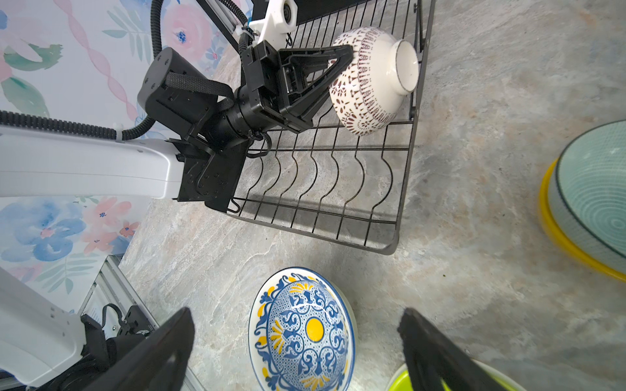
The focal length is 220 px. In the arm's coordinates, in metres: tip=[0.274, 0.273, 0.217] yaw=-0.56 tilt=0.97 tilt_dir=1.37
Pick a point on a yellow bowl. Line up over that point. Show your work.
Yellow bowl: at (555, 237)
Going straight down, the gripper lands at: (380, 308)
Gap right in the image: about 0.150 m
Gap up in the image: about 0.052 m
Image right, in the arm's axes = (cos(yaw), sin(yaw)) = (cos(-0.56), sin(-0.56)) = (0.847, -0.531)
Image up, in the arm's axes = (-sin(yaw), cos(yaw)) = (0.531, 0.847)
Move = gap right * image right + gap up * image up = 0.150 * (0.847, -0.531) + 0.052 * (0.531, 0.847) = (0.155, -0.036) m
New position = tip + move = (0.274, 0.273) + (0.155, -0.036) = (0.429, 0.237) m
Length of the move = sqrt(0.155^2 + (-0.036)^2) = 0.159 m
Lined up before moving (within 0.02 m)? 0.159 >= 0.02, so no
